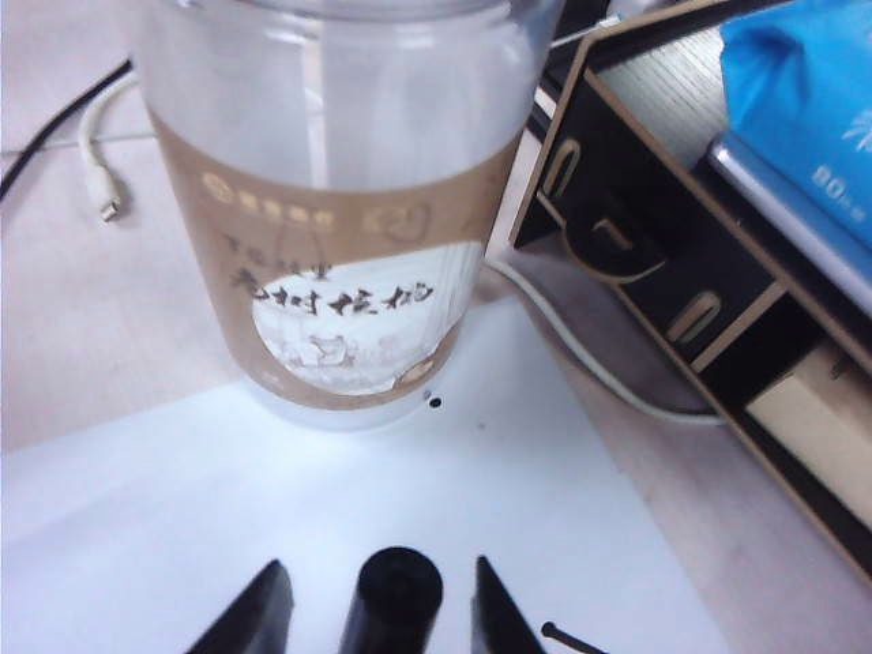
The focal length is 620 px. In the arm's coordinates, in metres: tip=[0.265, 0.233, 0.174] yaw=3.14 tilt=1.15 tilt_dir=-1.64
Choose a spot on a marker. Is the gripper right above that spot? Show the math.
Marker: at (393, 600)
Where the gripper would land: (381, 581)
Offset right in the image: about 0.002 m
Offset up in the image: about -0.003 m
Image right, in the arm's axes = (cos(yaw), sin(yaw)) = (cos(3.14), sin(3.14)) = (-1.000, 0.002)
Image up, in the arm's axes = (-sin(yaw), cos(yaw)) = (-0.002, -1.000)
Move = offset right * image right + offset up * image up = 0.002 * (-1.000, 0.002) + (-0.003) * (-0.002, -1.000) = (-0.002, 0.003) m
Goal = tip + move = (0.265, 0.233) + (-0.002, 0.003) = (0.263, 0.236) m
Length of the move = sqrt((-0.002)^2 + 0.003^2) = 0.004 m
Lined up (within 0.02 m)? 0.004 < 0.02, so yes
